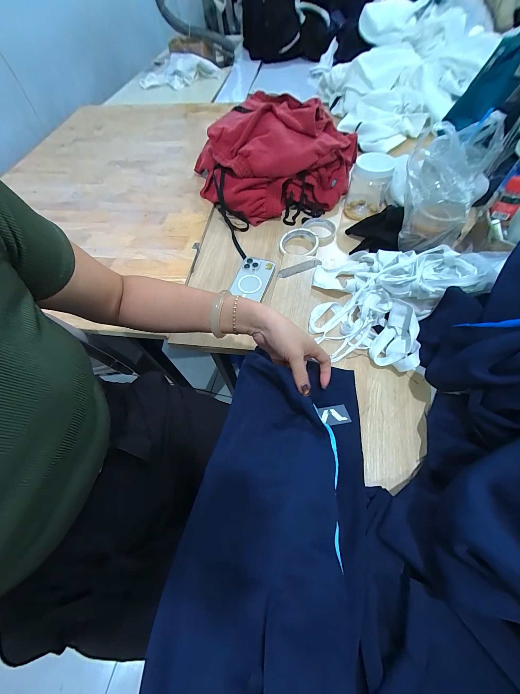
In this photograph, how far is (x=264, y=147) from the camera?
62.1cm

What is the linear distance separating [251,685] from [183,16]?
222.0cm

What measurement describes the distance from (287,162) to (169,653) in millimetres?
858

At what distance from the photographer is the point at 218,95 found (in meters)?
1.30

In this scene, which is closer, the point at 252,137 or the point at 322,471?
the point at 322,471

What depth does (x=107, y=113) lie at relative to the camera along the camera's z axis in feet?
3.48

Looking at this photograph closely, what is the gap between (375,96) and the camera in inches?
34.30

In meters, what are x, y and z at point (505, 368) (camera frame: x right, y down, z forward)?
(0.274, 0.024, 0.279)

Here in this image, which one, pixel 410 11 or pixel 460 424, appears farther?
pixel 410 11

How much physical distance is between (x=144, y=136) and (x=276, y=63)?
34.29 inches

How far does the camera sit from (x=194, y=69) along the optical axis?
112.7 centimetres

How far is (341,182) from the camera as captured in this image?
680 mm

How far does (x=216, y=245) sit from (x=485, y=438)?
63.5 centimetres

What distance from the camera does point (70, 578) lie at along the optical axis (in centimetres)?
26.3

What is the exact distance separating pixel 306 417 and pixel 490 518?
0.20 metres

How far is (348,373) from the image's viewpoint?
40.9 cm

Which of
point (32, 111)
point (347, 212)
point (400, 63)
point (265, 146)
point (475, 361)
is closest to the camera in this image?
point (475, 361)

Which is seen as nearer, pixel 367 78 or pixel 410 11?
pixel 367 78

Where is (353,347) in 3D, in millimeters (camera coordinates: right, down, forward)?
(165, 1, 440)

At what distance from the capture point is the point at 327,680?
0.611 ft

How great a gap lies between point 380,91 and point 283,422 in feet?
3.85

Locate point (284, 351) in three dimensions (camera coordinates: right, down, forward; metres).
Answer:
(0.033, 0.006, 0.333)

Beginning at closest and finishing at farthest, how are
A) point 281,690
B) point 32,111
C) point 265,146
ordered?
point 281,690 < point 265,146 < point 32,111
